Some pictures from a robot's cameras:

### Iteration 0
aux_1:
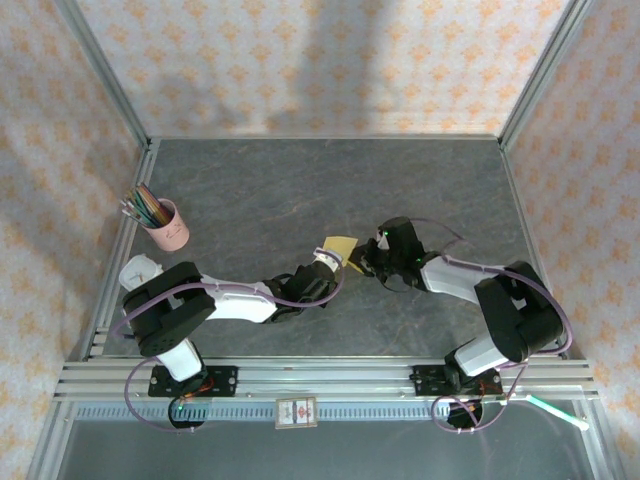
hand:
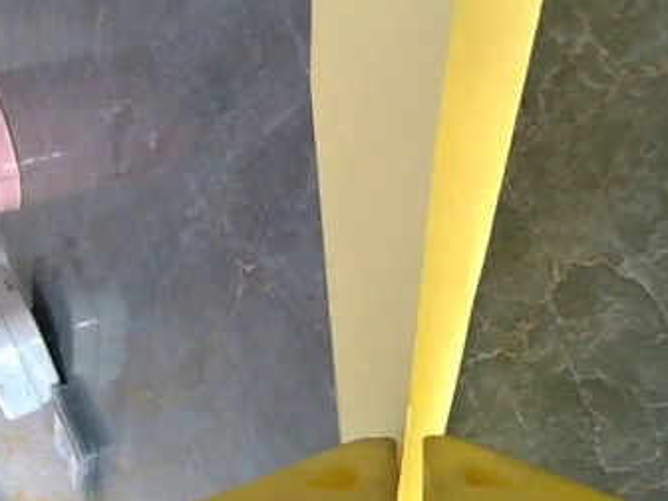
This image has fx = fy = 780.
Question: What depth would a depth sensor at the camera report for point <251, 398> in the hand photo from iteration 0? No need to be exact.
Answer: Approximately 28 cm.

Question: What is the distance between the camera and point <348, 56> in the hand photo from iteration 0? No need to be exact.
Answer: 16 cm from the camera.


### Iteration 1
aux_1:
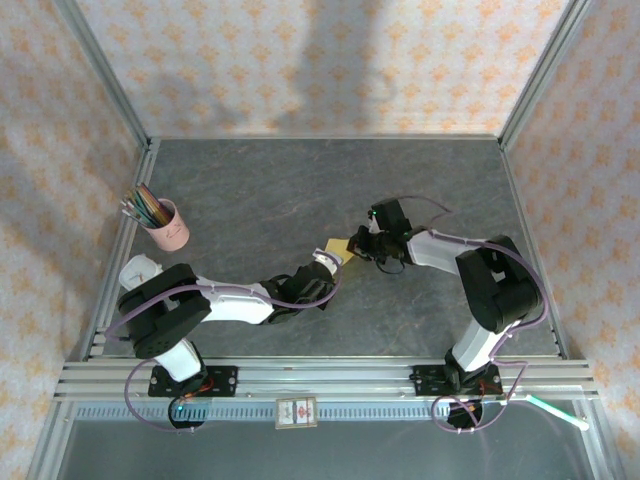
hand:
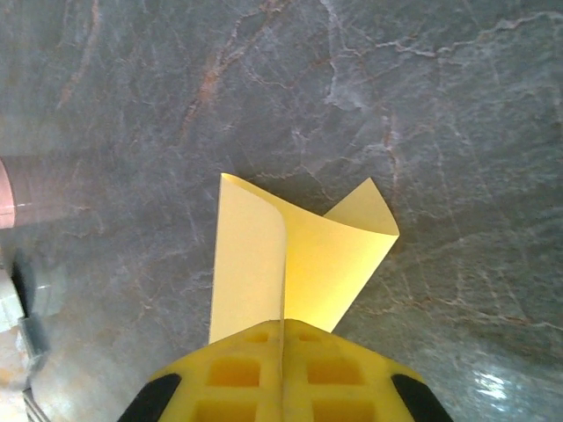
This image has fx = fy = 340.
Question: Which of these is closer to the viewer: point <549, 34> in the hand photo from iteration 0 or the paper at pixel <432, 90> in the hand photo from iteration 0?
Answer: It looks like point <549, 34> in the hand photo from iteration 0 is nearer.

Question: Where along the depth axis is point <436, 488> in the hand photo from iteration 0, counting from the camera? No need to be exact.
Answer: The depth is 8 cm.

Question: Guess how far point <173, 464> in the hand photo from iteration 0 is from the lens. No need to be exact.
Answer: The depth is 40 cm.

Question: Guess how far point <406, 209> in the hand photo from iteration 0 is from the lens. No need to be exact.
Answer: It's roughly 16 cm from the lens.

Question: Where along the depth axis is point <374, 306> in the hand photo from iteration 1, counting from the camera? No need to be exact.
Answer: Estimated at 11 cm.

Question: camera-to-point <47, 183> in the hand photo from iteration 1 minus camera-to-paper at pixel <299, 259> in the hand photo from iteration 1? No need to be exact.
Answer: My estimate is 19 cm.

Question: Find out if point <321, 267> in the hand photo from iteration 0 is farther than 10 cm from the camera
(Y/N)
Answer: Y.

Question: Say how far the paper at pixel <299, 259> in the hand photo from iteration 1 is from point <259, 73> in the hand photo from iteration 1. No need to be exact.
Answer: Around 7 cm, point to point.

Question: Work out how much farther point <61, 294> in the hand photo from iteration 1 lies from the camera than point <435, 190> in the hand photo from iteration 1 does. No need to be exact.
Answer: The gap is 25 cm.

